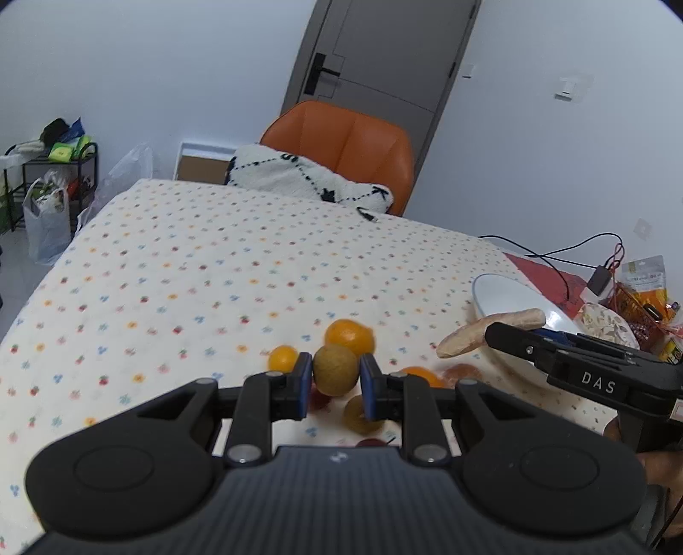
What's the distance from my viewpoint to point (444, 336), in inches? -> 12.3 inches
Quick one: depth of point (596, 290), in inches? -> 22.7 inches
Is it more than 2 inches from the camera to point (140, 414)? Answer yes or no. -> yes
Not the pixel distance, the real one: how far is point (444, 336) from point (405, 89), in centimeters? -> 164.1 centimeters
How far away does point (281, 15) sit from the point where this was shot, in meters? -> 1.118 meters
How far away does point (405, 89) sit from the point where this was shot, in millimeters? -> 1478 millimeters
